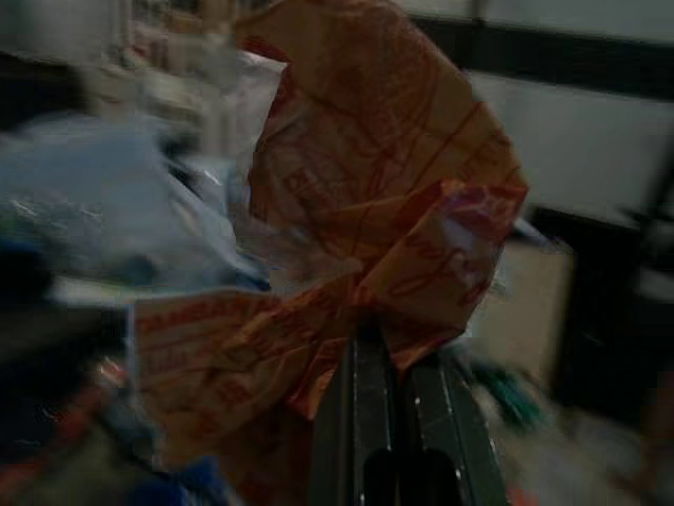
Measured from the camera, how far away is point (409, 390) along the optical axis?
7.9 cm

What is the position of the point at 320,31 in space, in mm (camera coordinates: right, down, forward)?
(-5, -54, 102)

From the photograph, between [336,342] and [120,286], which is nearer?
[336,342]

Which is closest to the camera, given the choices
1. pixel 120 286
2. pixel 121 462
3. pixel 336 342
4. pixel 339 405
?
pixel 339 405

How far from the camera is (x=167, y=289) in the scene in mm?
319

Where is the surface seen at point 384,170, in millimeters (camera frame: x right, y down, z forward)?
(11, -21, 109)

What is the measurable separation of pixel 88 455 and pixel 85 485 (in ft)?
0.05

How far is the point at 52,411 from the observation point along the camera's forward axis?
22.2 cm

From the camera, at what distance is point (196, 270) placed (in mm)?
330

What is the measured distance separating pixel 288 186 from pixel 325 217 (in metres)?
0.01

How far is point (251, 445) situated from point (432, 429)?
55 mm

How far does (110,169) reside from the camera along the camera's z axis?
32.5 centimetres

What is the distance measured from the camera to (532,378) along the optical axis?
1.155 ft

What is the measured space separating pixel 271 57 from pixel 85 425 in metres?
0.22

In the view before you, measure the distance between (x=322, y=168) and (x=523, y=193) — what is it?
5.3cm

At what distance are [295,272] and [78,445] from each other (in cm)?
18.3

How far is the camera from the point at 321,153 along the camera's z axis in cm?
11.6

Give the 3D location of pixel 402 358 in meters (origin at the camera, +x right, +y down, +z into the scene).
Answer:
(0.012, 0.021, 0.086)

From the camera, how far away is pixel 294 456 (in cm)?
10.8

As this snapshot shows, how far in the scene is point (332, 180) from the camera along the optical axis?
115 millimetres

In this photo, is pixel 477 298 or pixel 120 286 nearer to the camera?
pixel 477 298

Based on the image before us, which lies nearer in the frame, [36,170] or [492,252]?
[492,252]

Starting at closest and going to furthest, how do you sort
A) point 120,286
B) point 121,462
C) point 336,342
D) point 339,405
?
point 339,405, point 336,342, point 121,462, point 120,286
